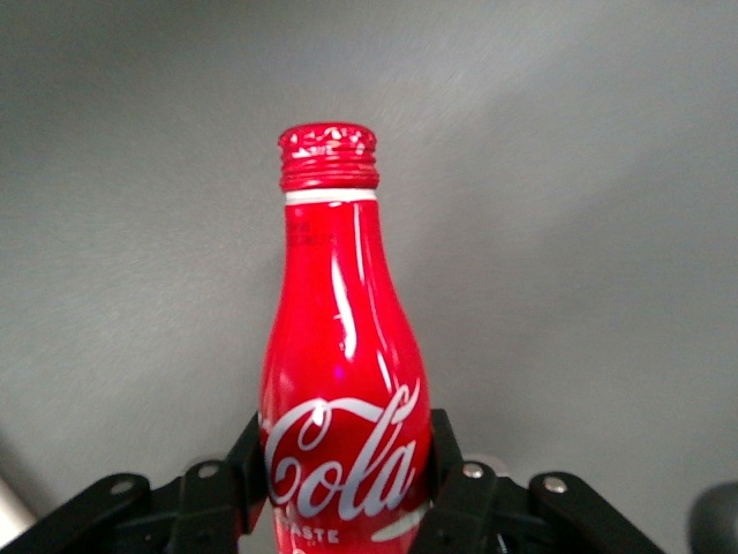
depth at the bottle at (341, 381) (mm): 112
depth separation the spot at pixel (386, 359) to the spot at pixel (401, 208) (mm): 113
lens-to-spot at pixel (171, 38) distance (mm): 213
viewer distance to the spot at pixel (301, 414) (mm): 113
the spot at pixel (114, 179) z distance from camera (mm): 218
